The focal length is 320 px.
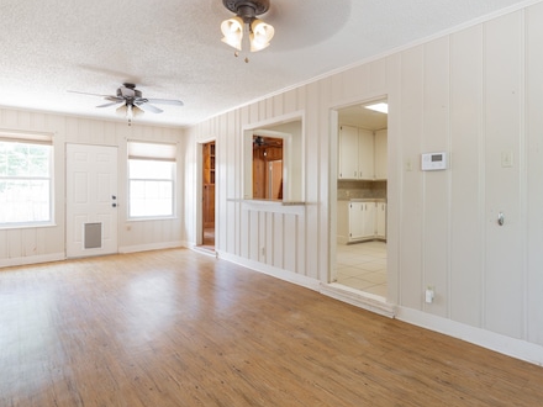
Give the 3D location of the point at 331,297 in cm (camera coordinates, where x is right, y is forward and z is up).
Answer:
(74, 382, -111)

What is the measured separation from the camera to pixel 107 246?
6956 millimetres

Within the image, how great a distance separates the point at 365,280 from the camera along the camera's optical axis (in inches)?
165

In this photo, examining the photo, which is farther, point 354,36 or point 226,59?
point 226,59

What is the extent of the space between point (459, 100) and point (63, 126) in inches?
264

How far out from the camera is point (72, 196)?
6.61 metres

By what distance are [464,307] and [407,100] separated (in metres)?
1.96

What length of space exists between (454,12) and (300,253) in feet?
10.4

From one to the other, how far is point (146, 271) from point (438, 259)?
438 centimetres

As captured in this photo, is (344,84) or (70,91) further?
(70,91)

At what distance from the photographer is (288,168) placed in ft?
20.9

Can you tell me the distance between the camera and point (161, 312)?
363 cm

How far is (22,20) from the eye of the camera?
2.92 m

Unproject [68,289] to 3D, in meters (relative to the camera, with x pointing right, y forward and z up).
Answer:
(-2.58, 4.65, -1.10)

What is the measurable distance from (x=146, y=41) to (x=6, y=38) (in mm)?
1277

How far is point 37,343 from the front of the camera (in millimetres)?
3069

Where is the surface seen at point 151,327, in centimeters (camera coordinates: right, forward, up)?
(-109, 327, -115)

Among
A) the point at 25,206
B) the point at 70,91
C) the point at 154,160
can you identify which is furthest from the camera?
the point at 154,160

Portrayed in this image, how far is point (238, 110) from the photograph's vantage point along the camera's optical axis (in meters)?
5.62

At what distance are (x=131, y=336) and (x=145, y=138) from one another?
5104mm

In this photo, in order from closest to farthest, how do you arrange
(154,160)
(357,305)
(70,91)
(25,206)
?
(357,305), (70,91), (25,206), (154,160)

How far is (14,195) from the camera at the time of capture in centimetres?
624

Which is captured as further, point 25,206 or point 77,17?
point 25,206
